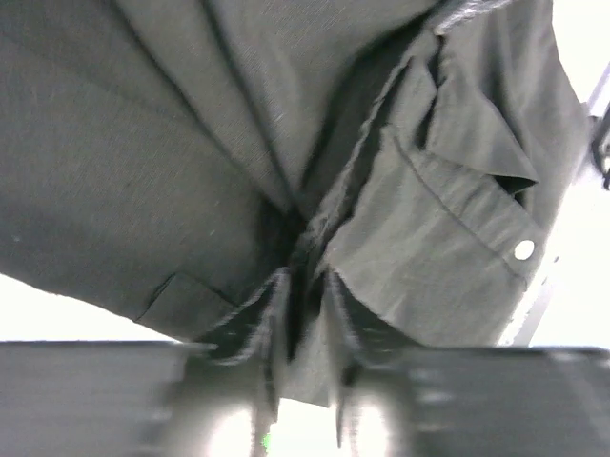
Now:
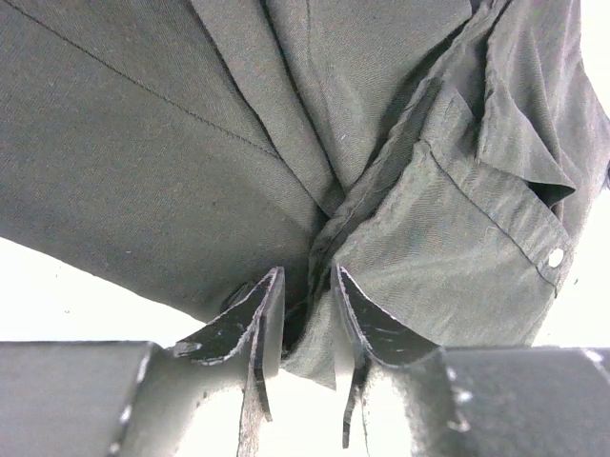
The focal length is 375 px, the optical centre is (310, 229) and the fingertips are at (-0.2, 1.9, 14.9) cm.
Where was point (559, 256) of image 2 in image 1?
[528, 248]
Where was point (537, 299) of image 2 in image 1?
[504, 292]
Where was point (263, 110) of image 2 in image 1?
[186, 80]
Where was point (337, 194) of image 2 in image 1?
[280, 178]
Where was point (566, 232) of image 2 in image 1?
[535, 223]
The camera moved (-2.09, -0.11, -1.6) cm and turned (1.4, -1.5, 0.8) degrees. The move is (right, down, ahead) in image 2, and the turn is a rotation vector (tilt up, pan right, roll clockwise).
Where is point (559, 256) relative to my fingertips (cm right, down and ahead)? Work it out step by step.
Match in image 1: (528, 248)
Lens distortion: small
Corrected for the turn = (528, 248) rotated by (-1.4, 1.5, -0.8) degrees = (542, 254)
Shift in x = 542 - 559 = -17 px
Pixels from centre = 542 - 310 = 232 px
Depth = (focal length * move right - pixels from centre * move ahead) / shift = (375 * (-2.09) - 232 * (-1.6)) / (-17) = (-783.75 - (-371.2)) / (-17) = -412.55 / (-17) = 24.3 cm
Right of the camera ≈ 16.3 cm
Down from the camera ≈ 1.8 cm
Offset = (right, down, depth) - fingertips = (16.3, 1.8, 24.3) - (-0.2, 1.9, 14.9) = (16.5, -0.1, 9.4) cm
Is that point where the fingertips would close? no
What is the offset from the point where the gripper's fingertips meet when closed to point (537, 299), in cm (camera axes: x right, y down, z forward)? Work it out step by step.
Match in image 1: (504, 292)
Lens distortion: small
Corrected for the turn = (504, 292) rotated by (-1.4, 1.5, -0.8) degrees = (518, 300)
Shift in x = 518 - 537 = -19 px
Pixels from centre = 518 - 310 = 208 px
Depth = (focal length * move right - pixels from centre * move ahead) / shift = (375 * (-2.09) - 208 * (-1.6)) / (-19) = (-783.75 - (-332.8)) / (-19) = -450.95 / (-19) = 23.7 cm
Right of the camera ≈ 14.5 cm
Down from the camera ≈ 4.4 cm
Offset = (right, down, depth) - fingertips = (14.5, 4.4, 23.7) - (-0.2, 1.9, 14.9) = (14.7, 2.5, 8.8) cm
Is that point where the fingertips would close? no
